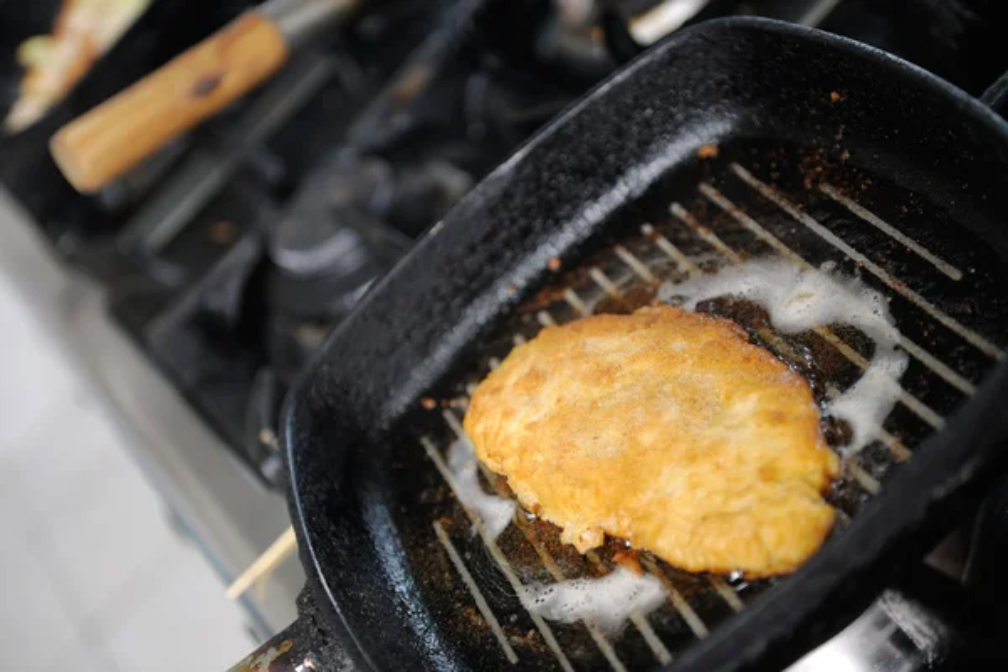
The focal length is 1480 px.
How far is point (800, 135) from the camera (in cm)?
60.5
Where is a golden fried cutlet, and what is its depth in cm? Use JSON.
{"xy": [661, 441], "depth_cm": 54.0}
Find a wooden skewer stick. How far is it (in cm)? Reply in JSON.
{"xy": [264, 563], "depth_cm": 60.9}
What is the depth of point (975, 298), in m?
0.528
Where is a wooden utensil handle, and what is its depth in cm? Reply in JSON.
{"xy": [168, 101], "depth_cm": 69.2}
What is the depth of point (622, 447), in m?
0.547
